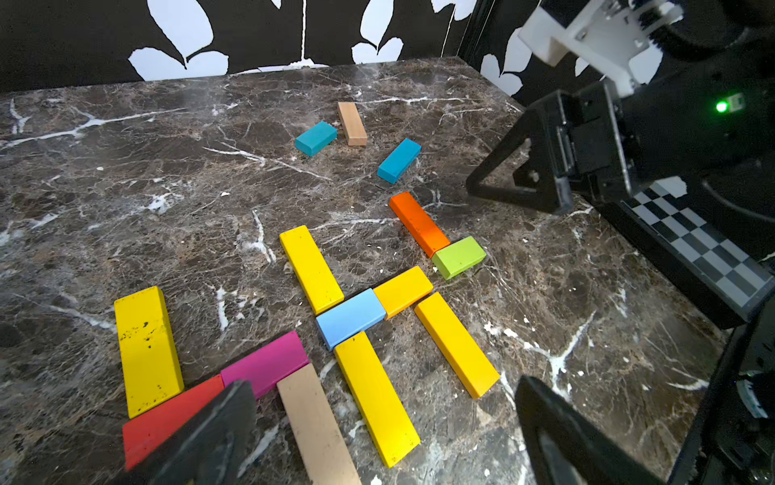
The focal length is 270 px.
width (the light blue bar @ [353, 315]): 3.0 centimetres
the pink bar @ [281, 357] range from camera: 22.0 centimetres
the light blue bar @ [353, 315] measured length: 6.0 centimetres
